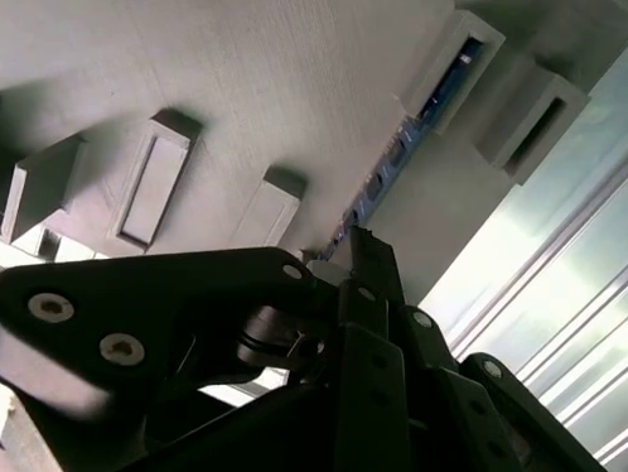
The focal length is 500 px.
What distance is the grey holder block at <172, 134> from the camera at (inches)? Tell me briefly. Along the camera's viewing axis, the grey holder block at <172, 134> is 7.3 inches out.
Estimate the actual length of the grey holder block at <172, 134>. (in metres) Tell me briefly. The longest visible dimension of the grey holder block at <172, 134> is 0.058 metres.
